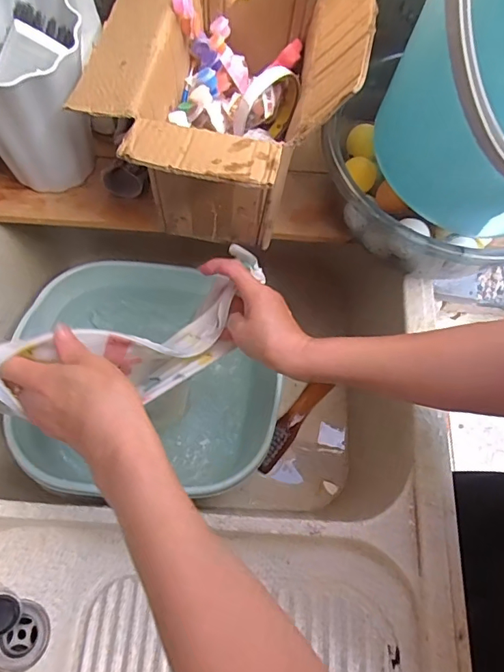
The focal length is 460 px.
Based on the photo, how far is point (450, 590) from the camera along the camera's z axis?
0.41 meters

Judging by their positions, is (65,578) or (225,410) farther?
(225,410)

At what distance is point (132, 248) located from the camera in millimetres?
758

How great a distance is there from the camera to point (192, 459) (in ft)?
2.08

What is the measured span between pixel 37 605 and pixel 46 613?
0.54 inches

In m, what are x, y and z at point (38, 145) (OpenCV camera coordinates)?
(-0.214, -0.189, 0.466)

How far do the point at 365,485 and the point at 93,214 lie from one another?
0.50 metres

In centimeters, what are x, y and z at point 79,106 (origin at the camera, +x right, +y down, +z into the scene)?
(-14.5, -19.1, 39.3)

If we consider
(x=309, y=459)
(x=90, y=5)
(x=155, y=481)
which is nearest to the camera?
(x=155, y=481)

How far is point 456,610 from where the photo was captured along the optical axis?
406mm

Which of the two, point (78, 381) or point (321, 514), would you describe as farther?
point (321, 514)

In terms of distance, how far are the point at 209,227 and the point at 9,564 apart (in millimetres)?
428

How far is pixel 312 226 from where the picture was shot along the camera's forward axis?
553 millimetres

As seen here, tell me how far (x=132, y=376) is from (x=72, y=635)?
0.923 ft

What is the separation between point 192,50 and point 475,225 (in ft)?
1.13

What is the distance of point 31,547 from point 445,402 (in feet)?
1.51

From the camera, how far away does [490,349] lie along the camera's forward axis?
35.1 cm

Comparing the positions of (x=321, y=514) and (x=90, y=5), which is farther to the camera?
(x=321, y=514)

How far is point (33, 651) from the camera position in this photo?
46.1 cm

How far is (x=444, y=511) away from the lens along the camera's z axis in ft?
1.45

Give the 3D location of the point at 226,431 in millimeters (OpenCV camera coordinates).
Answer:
(-37, 141, 661)

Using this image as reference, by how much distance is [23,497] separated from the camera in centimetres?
47.3

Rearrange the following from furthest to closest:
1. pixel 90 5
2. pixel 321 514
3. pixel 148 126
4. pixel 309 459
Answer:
pixel 309 459
pixel 321 514
pixel 90 5
pixel 148 126
